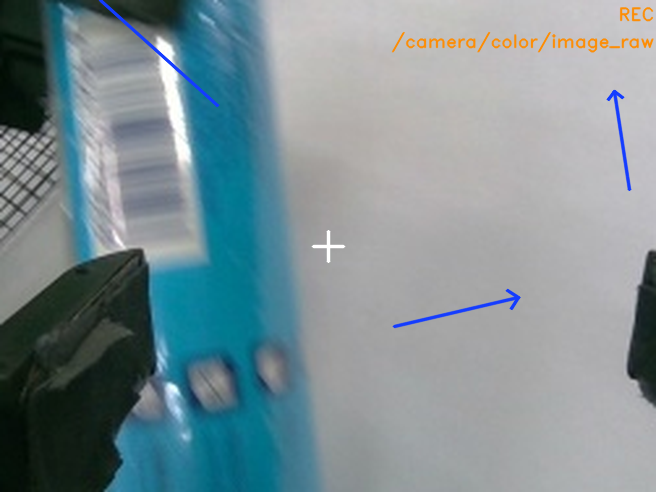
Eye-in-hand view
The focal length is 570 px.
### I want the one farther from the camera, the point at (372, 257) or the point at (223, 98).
The point at (372, 257)

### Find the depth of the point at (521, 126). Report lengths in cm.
28.2 cm

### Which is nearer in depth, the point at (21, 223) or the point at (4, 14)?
The point at (4, 14)

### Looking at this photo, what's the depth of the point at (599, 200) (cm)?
24.9 cm

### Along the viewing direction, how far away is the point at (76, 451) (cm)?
7.0 cm

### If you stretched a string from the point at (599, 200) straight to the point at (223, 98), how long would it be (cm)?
17.8 cm

